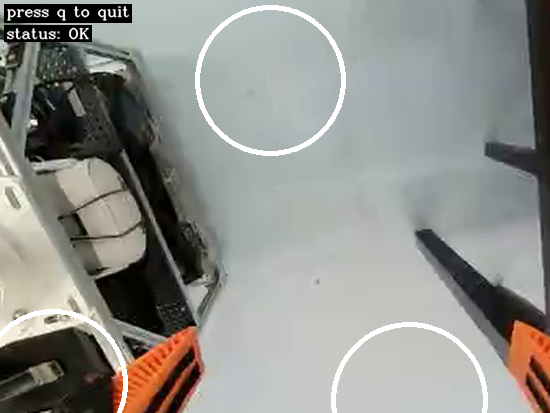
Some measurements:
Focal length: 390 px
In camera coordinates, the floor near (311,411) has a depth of 114.8 cm.
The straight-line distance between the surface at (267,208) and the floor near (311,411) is 65.1 cm.
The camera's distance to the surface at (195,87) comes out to 98.3 cm.
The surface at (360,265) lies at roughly 102.7 cm from the camera.
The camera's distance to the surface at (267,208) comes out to 102.4 cm.
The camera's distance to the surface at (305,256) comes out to 104.1 cm.
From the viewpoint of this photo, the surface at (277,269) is 105.9 cm away.
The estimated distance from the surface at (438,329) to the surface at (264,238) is 56.3 cm.
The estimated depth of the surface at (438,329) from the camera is 104.2 cm.
